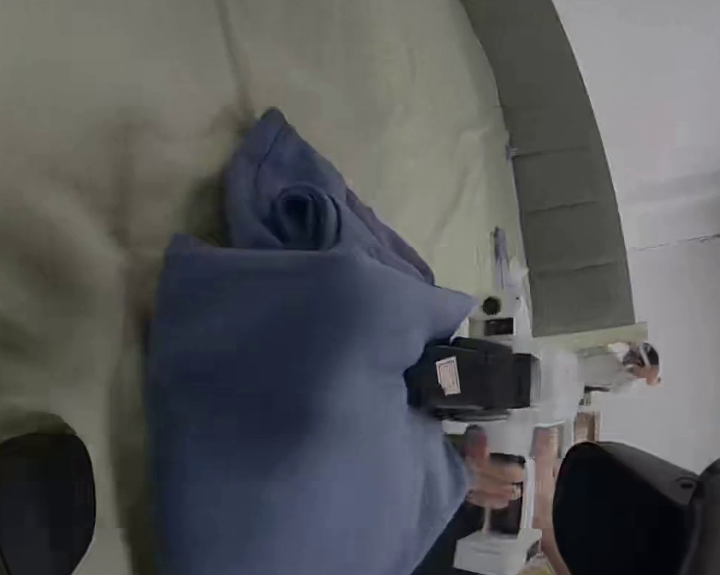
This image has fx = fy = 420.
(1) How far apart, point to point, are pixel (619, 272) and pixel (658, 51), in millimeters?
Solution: about 1431 mm
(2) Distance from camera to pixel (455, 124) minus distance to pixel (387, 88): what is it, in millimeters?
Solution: about 245 mm
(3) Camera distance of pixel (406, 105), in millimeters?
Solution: about 339 mm
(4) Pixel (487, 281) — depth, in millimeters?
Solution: about 638 mm
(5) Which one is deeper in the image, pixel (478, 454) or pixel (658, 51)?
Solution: pixel (658, 51)
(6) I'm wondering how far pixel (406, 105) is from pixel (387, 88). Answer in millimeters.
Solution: about 45 mm
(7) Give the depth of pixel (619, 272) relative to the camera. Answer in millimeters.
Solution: about 939 mm
